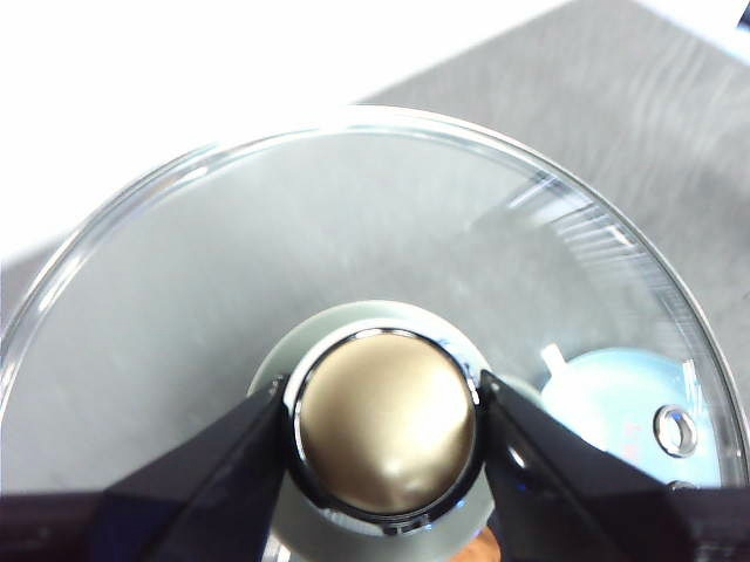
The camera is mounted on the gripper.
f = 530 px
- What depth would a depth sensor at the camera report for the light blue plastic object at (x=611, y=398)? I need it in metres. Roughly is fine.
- 0.49 m
